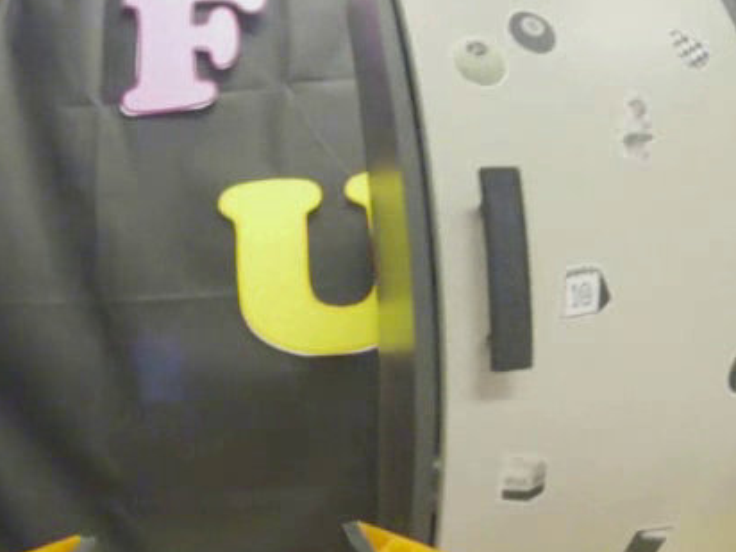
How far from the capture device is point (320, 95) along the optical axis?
0.99 meters

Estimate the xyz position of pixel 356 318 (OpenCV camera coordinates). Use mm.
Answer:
(-17, 77, 903)

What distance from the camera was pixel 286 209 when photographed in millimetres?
936

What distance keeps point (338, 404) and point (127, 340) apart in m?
0.38

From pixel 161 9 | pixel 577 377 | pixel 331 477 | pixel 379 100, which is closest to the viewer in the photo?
pixel 577 377

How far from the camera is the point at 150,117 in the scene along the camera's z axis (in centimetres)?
96.9

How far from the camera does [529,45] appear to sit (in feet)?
1.33

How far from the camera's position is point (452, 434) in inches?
15.60

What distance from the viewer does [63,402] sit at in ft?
2.86

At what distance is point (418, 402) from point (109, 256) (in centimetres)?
71.0

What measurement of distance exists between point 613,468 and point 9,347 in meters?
0.95

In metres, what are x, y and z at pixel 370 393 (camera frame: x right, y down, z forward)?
(0.010, 0.214, 0.906)

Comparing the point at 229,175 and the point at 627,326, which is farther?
the point at 229,175

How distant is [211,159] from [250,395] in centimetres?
46.9

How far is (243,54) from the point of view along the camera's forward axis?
1.01 metres

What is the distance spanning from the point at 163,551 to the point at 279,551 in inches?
8.37

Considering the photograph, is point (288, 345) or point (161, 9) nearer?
point (288, 345)

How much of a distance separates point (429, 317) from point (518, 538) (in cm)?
20.9

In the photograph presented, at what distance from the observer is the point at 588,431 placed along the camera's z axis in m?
0.40

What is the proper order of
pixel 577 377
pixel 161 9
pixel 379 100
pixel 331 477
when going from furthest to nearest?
pixel 161 9, pixel 331 477, pixel 379 100, pixel 577 377

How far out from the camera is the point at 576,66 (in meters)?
0.41

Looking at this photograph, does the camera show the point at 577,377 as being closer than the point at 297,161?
Yes

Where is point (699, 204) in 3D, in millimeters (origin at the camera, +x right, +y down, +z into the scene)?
(274, -59, 405)
